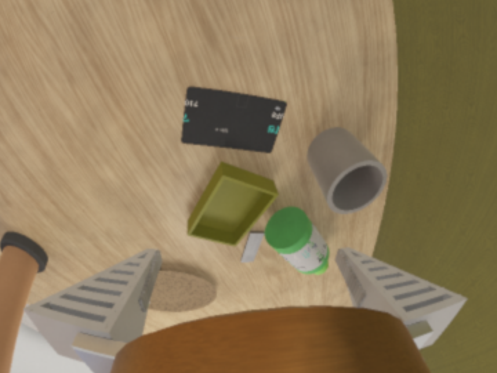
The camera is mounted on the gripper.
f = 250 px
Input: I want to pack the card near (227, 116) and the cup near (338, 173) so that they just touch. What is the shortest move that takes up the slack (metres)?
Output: 0.036
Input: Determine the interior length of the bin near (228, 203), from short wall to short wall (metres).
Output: 0.084
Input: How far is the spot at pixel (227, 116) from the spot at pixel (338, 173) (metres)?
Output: 0.103
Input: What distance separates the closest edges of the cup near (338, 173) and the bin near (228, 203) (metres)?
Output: 0.039
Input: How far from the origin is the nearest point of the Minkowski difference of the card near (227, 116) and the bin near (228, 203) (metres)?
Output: 0.015
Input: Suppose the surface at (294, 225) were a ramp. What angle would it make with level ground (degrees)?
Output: 90
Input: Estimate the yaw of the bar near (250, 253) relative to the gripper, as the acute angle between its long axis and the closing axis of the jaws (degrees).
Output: 82
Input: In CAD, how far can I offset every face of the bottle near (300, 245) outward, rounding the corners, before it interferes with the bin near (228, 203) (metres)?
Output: 0.020
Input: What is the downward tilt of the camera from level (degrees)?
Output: 48
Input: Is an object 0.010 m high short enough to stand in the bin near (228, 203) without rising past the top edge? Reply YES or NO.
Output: YES
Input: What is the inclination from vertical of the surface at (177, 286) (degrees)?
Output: 90
